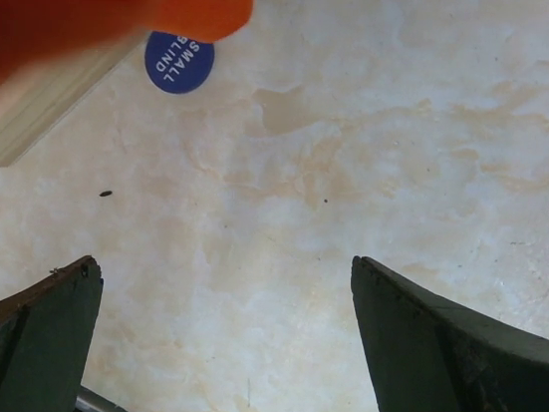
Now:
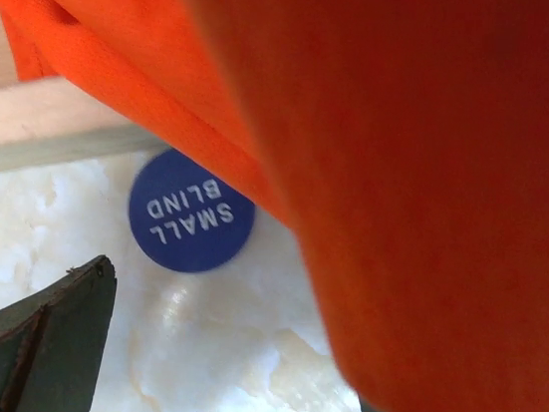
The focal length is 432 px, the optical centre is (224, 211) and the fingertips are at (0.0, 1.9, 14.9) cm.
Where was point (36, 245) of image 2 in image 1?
[116, 122]
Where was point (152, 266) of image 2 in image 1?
[174, 97]
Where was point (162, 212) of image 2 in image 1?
[164, 66]
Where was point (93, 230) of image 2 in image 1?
[139, 98]
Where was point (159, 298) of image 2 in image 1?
[186, 112]
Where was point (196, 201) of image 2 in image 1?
[177, 49]
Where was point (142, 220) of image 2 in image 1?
[157, 76]
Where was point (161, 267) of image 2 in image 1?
[178, 95]
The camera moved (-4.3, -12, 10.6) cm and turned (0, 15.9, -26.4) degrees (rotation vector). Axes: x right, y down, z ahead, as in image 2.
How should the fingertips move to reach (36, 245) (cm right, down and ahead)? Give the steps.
Same point in image 1: (116, 122)
Lens distortion: small
Without the rotation = (116, 122) rotated by (0, -15.9, 26.4) degrees = (39, 41)
Shift in y = 41 - 245 = -204 px
Pixels from centre = 41 - 211 = -170 px
Depth = (focal length × move down - pixels from centre × move ahead) / shift = (432 × (-12) - (-170) × 10.6) / (-204) = (-5184 - (-1802)) / (-204) = -3382 / (-204) = 16.6 cm
Right of the camera = (x - centre x) × depth / focal length = (36 - 224) × 16.6 / 432 = -7.2 cm
Down from the camera = (y - centre y) × depth / focal length = (245 - 211) × 16.6 / 432 = 1.3 cm
From the fingertips = (right, down, depth) - fingertips = (-7.2, 1.3, 16.6) - (0.0, 1.9, 14.9) = (-7.2, -0.6, 1.7) cm
Between the fingers? no
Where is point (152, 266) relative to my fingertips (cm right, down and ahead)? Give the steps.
Same point in image 1: (174, 97)
Lens distortion: small
Without the rotation = (174, 97) rotated by (0, -15.9, 26.4) degrees = (111, 52)
Shift in y = 52 - 266 = -214 px
Pixels from centre = 52 - 211 = -159 px
Depth = (focal length × move down - pixels from centre × move ahead) / shift = (432 × (-12) - (-159) × 10.6) / (-214) = (-5184 - (-1685.4)) / (-214) = -3498.6 / (-214) = 16.3 cm
Right of the camera = (x - centre x) × depth / focal length = (152 - 224) × 16.3 / 432 = -2.7 cm
Down from the camera = (y - centre y) × depth / focal length = (266 - 211) × 16.3 / 432 = 2.1 cm
From the fingertips = (right, down, depth) - fingertips = (-2.7, 2.1, 16.3) - (0.0, 1.9, 14.9) = (-2.7, 0.2, 1.4) cm
Between the fingers? maybe
